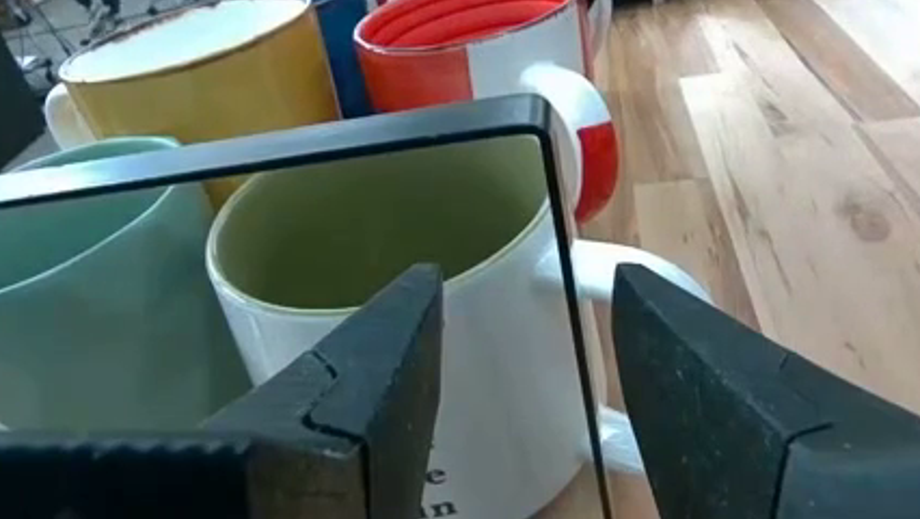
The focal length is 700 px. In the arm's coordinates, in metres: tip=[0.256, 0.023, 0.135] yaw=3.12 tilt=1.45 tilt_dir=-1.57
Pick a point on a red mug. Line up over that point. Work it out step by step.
Red mug: at (515, 37)
Spot straight below the gripper: below the picture
Gap right in the picture ≈ 0.004 m
Gap up in the picture ≈ 0.130 m
Picture right, in the arm's axes = (cos(yaw), sin(yaw)) = (cos(3.12), sin(3.12)) = (-1.000, 0.022)
Picture up, in the arm's axes = (-sin(yaw), cos(yaw)) = (-0.022, -1.000)
Move = gap right · picture right + gap up · picture up = 0.004 · (-1.000, 0.022) + 0.130 · (-0.022, -1.000) = (-0.007, -0.130) m
New position = tip + move = (0.256, 0.023) + (-0.007, -0.130) = (0.249, -0.107) m
Length of the move = √((-0.007)² + (-0.130)²) = 0.130 m
Lined up before the move (within 0.02 m)? 0.130 ≥ 0.02, so no
